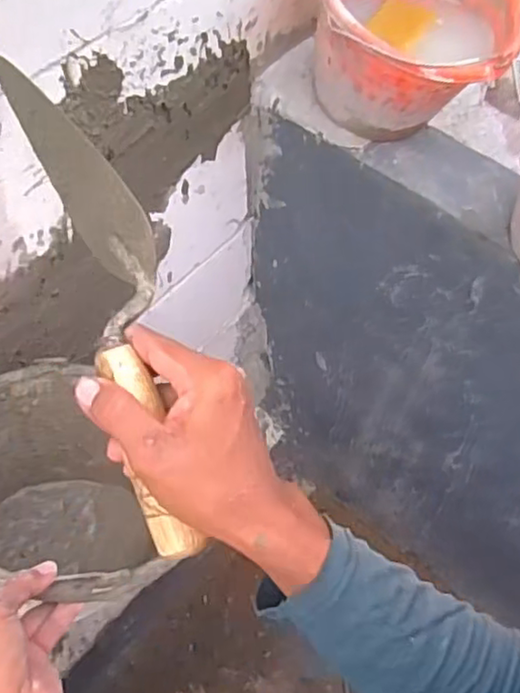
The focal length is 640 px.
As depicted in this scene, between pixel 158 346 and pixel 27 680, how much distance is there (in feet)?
0.803

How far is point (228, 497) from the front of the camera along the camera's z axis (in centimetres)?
34.5

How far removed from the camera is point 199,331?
1053 mm

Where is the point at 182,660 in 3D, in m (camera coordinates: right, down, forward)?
(-0.165, 0.664, 1.396)

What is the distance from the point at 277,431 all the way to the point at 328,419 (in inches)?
7.37

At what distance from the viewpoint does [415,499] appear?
1.270 metres

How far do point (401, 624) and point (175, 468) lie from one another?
0.154 meters

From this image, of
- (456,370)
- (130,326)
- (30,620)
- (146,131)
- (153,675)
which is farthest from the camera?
(153,675)

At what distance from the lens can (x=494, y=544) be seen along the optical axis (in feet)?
3.851

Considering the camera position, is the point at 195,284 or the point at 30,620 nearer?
the point at 30,620

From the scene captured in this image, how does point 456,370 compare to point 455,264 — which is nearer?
point 455,264

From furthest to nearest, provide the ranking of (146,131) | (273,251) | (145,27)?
(273,251) > (146,131) > (145,27)

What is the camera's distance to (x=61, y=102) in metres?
0.580

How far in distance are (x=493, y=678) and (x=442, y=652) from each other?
32mm

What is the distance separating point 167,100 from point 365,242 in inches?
13.01

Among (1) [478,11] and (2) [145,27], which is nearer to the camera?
(2) [145,27]

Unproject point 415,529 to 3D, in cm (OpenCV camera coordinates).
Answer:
(32.6, 38.0, 136.5)

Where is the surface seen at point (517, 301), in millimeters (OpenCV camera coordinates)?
(303, -54, 757)

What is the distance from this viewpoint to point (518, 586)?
1.186 metres

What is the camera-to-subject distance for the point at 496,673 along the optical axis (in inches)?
14.53

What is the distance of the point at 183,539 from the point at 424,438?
2.663 ft

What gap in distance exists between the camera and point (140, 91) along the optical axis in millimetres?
650

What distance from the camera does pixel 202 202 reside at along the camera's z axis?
850mm
